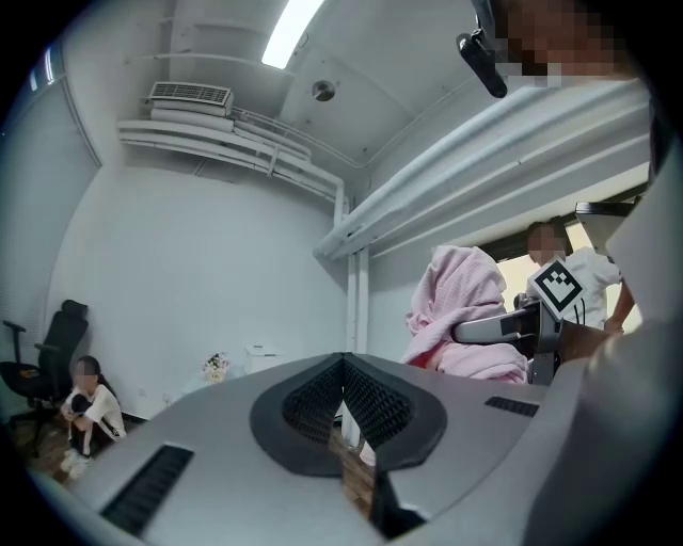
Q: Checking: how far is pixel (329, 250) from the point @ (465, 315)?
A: 1.62 m.
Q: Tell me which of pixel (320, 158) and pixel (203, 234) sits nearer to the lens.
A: Pixel (203, 234).
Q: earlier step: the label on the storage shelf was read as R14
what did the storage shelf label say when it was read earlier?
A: R14
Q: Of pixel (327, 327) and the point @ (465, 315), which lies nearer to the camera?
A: The point @ (465, 315).
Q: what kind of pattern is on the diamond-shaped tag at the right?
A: black and white blocky squares
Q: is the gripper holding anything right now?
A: no, there's nothing between the black textured fingers.
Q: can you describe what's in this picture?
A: a fisheye view of a white room with pipes along the ceiling, a grey gripper in front, pink fabric on the right, a person crouching by a black office chair on the left, and other people on the right.
